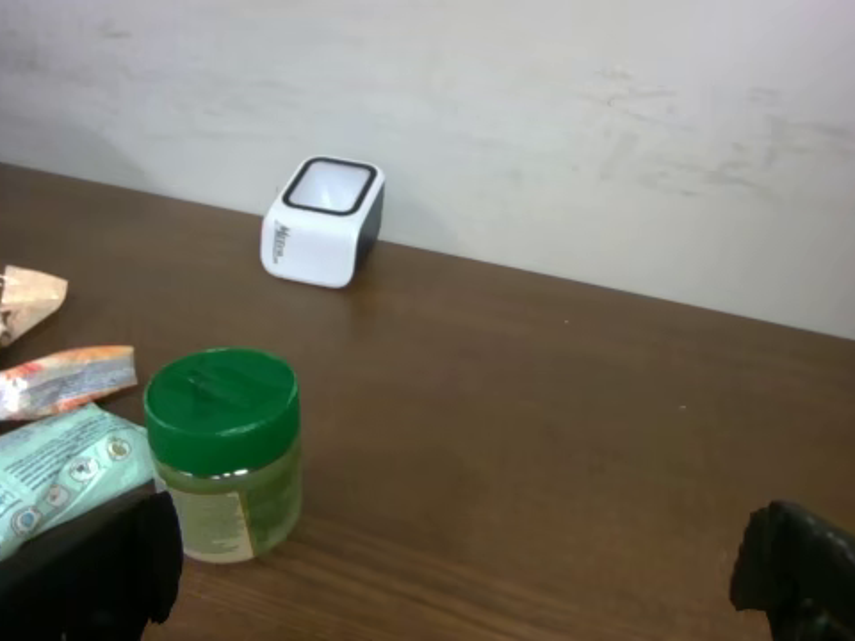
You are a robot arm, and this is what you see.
Query: Is the green-lidded jar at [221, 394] within a radius of 0.41 metres around the gripper fingertips? Write 1 for yes and 0 for no.
Result: 1
